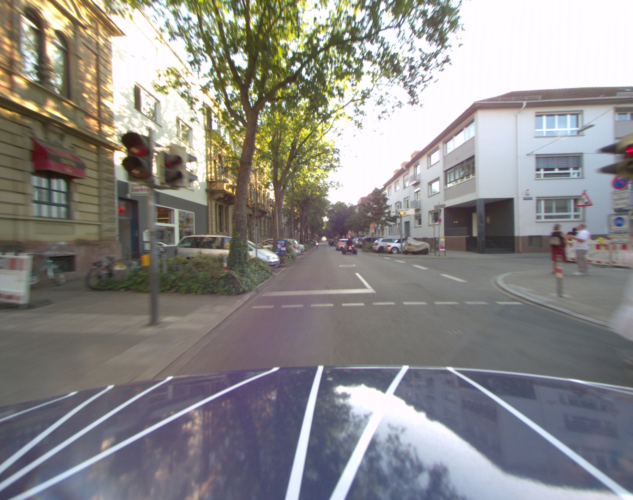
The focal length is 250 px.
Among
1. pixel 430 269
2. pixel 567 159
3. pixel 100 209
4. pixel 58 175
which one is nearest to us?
pixel 58 175

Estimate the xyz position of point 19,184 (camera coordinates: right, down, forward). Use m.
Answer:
(-8.31, -1.84, 7.15)

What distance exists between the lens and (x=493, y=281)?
9.14m

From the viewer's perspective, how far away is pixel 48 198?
26.1ft

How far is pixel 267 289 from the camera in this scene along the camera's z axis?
27.9 feet

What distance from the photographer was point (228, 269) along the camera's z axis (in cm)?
782

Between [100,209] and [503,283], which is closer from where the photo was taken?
[503,283]

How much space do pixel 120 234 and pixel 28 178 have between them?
5015 millimetres

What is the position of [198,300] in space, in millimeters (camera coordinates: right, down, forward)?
(-3045, 1283, 6582)

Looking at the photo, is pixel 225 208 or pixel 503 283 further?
pixel 225 208

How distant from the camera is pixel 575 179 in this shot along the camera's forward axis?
64.6 ft

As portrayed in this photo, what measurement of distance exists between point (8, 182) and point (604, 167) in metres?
13.8

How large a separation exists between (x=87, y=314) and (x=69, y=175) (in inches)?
214

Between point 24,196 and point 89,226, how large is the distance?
2.12m

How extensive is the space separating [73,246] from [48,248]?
2.45 feet

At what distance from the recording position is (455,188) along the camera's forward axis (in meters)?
21.3

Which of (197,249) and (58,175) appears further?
(197,249)

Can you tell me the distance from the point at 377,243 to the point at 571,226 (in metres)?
14.2

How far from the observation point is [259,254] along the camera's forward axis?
36.5 feet

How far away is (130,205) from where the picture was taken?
1164cm

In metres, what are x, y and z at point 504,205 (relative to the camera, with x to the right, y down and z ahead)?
(14.39, -3.39, 18.77)

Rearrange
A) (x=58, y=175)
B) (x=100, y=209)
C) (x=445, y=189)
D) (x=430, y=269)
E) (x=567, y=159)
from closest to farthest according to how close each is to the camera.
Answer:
(x=58, y=175)
(x=100, y=209)
(x=430, y=269)
(x=567, y=159)
(x=445, y=189)

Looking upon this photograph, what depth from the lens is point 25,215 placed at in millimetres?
7245
